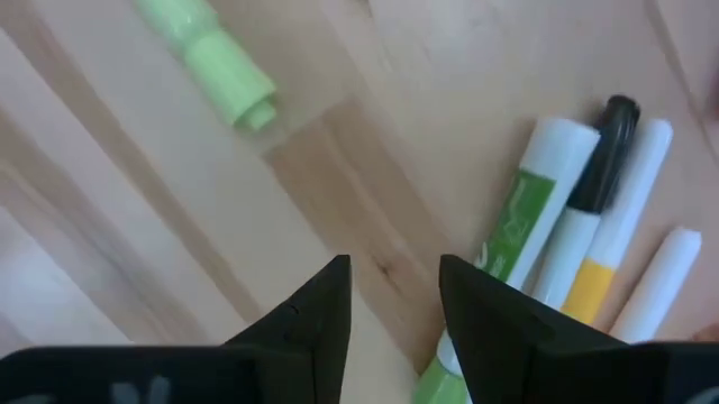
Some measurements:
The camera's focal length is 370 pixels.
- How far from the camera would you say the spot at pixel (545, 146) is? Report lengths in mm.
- 113 mm
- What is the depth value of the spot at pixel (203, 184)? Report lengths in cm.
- 12.7 cm
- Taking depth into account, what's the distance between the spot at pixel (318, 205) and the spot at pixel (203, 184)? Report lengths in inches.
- 1.6 in
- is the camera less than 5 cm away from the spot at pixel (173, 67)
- no
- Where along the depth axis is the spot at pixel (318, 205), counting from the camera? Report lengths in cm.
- 13.0 cm
